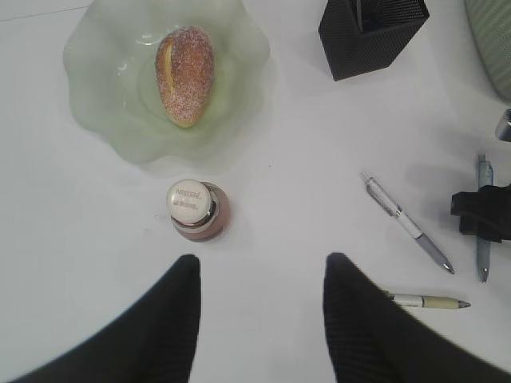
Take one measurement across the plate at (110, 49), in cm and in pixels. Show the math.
Real size ~ 20.0 cm
Endpoints: (69, 81), (257, 81)
Size in the image = 257 - 69 = 188 px
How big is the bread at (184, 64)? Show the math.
Real size ~ 10.8 cm
Endpoints: (184, 27), (184, 127)
Size in the image = 127 - 27 = 100 px
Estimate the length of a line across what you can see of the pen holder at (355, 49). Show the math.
Real size ~ 12.6 cm
Endpoints: (322, 43), (429, 14)
Size in the image = sqrt((429 - 322)**2 + (43 - 14)**2) = 111 px
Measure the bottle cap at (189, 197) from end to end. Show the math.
Real size ~ 3.3 cm
Endpoints: (189, 179), (189, 224)
Size in the image = 224 - 179 = 45 px
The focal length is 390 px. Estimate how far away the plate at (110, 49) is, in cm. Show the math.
Depth = focal length * real size / size in the image = 390 * 20.0 / 188 = 41.5 cm
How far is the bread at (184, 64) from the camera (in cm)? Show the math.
Depth = focal length * real size / size in the image = 390 * 10.8 / 100 = 42.1 cm
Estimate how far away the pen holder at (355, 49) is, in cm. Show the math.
Depth = focal length * real size / size in the image = 390 * 12.6 / 111 = 44.3 cm
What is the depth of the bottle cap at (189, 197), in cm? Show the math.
Depth = focal length * real size / size in the image = 390 * 3.3 / 45 = 28.6 cm
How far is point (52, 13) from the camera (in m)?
0.491
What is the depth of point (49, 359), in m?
0.421
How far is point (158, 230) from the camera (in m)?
0.447
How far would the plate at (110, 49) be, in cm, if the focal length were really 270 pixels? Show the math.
Depth = focal length * real size / size in the image = 270 * 20.0 / 188 = 28.7 cm
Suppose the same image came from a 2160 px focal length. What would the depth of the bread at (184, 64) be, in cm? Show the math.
Depth = focal length * real size / size in the image = 2160 * 10.8 / 100 = 233.3 cm
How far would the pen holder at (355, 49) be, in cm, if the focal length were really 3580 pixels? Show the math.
Depth = focal length * real size / size in the image = 3580 * 12.6 / 111 = 406.4 cm
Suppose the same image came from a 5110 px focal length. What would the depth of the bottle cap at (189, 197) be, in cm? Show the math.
Depth = focal length * real size / size in the image = 5110 * 3.3 / 45 = 374.7 cm
